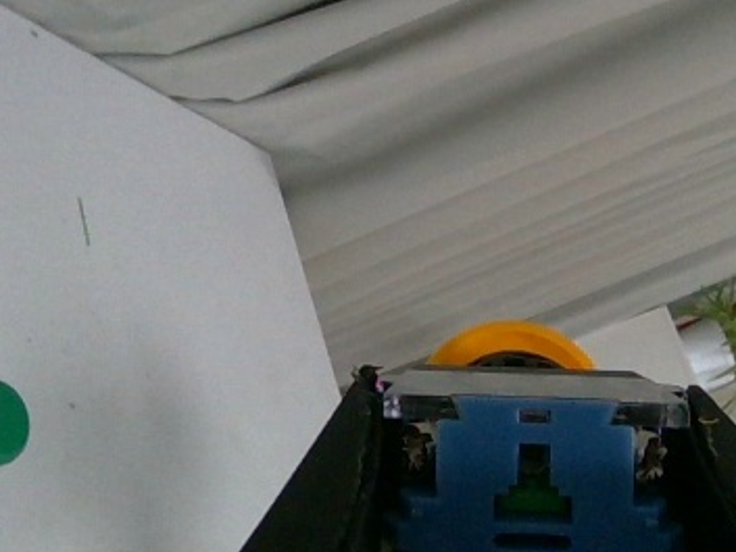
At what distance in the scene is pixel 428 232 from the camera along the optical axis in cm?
109.7

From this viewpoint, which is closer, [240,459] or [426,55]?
[240,459]

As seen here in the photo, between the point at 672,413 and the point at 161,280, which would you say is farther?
the point at 161,280

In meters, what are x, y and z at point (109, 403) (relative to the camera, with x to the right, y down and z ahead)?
(-0.168, 0.082, 0.571)

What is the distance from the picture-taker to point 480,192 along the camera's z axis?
1.020m

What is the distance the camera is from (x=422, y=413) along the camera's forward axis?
87 millimetres

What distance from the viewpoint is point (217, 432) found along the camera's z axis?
27.05 inches

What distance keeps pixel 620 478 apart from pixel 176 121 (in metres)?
0.759

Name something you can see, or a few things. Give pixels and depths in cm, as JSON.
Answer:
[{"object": "yellow button", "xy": [530, 511], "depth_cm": 8.7}]

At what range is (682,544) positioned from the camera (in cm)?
8.6

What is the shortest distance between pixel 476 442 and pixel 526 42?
2.428 feet

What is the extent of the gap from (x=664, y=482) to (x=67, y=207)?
567 mm

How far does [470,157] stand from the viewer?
951 millimetres

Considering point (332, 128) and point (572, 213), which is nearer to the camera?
point (332, 128)

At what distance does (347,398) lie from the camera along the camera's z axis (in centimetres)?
9.5

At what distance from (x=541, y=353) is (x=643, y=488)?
43 mm

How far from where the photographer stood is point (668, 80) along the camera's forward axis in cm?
88.3

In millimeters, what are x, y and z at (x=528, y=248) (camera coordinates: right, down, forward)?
(247, -42, 1264)
